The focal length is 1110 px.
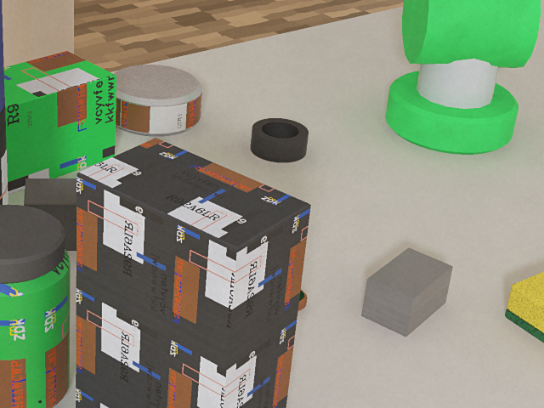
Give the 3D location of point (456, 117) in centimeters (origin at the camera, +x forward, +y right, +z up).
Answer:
(96.0, 16.0, 7.5)

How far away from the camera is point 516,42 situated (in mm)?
942

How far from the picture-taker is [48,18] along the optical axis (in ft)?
6.757

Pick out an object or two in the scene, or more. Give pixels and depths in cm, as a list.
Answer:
- can [156,100]: 93.8 cm
- jar [8,308]: 57.6 cm
- block [406,291]: 71.9 cm

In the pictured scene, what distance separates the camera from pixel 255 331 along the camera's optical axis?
0.523 m

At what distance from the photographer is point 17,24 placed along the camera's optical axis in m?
2.084

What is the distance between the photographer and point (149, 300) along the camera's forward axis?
530 mm

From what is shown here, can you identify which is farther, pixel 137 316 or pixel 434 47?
pixel 434 47

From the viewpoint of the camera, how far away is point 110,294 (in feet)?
1.794

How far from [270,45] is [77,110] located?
356 millimetres

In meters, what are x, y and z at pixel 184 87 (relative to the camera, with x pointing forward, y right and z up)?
(0.964, -0.077, 0.101)

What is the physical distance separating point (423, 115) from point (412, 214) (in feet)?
0.420

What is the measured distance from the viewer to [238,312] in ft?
1.651

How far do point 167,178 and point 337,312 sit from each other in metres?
0.248

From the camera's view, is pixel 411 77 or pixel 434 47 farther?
pixel 411 77

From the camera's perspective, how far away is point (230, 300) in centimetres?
49.6

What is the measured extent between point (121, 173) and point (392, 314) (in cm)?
26.2

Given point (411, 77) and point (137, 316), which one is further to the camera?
point (411, 77)
